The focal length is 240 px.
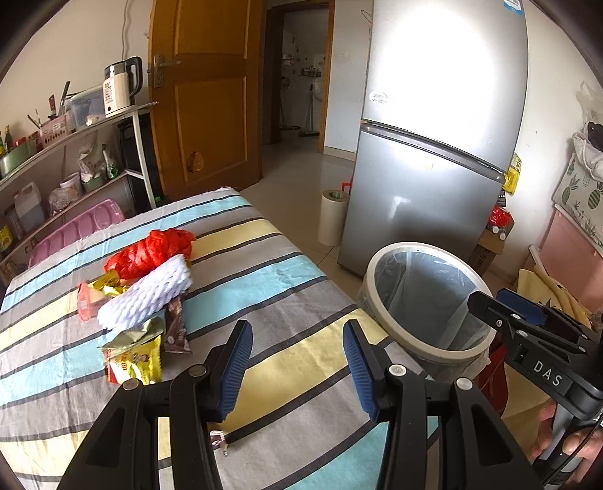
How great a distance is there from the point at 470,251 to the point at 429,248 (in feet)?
1.27

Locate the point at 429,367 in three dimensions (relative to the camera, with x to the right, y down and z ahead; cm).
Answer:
(17.1, 15.8, 24.6)

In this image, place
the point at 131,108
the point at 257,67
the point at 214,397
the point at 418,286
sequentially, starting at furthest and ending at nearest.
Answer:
the point at 257,67, the point at 131,108, the point at 418,286, the point at 214,397

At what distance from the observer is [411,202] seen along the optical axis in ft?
2.22

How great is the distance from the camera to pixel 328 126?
7.758 feet

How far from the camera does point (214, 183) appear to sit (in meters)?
1.36

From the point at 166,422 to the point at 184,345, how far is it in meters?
0.07

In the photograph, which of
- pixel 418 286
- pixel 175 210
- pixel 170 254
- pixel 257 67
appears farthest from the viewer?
pixel 257 67

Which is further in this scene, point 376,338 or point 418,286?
point 418,286

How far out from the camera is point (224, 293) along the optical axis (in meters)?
0.24

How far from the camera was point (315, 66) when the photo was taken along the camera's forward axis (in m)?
2.91

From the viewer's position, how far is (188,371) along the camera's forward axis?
0.224 ft

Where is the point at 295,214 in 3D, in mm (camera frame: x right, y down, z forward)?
(-36, -178, 1376)

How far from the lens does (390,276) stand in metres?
0.42

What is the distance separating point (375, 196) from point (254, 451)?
0.75 metres

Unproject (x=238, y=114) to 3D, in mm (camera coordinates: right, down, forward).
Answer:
(-396, -838, 1290)

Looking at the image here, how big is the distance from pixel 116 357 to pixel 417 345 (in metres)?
0.32

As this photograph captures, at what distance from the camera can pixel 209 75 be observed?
96.9cm

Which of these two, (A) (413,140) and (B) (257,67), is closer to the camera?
(A) (413,140)

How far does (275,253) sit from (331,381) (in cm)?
17.4

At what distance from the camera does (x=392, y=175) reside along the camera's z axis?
0.67 meters

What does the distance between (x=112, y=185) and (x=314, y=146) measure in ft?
7.92

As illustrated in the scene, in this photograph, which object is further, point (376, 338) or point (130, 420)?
point (376, 338)
